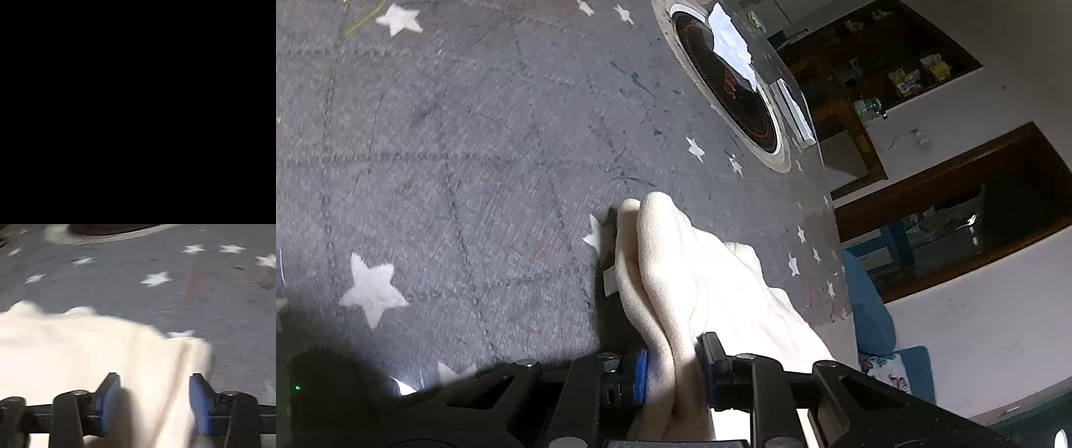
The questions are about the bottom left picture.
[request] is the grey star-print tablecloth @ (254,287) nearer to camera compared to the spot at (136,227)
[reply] Yes
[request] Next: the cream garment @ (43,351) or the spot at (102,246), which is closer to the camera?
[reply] The cream garment @ (43,351)
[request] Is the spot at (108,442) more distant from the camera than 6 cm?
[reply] Yes
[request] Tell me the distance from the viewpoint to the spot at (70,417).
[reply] 8.2 cm
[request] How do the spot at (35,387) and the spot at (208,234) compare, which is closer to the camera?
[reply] The spot at (35,387)
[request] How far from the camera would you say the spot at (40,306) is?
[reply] 30.9 cm
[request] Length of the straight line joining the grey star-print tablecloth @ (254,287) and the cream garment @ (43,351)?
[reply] 19.2 cm
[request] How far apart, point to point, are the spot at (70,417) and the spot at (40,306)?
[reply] 24.9 cm
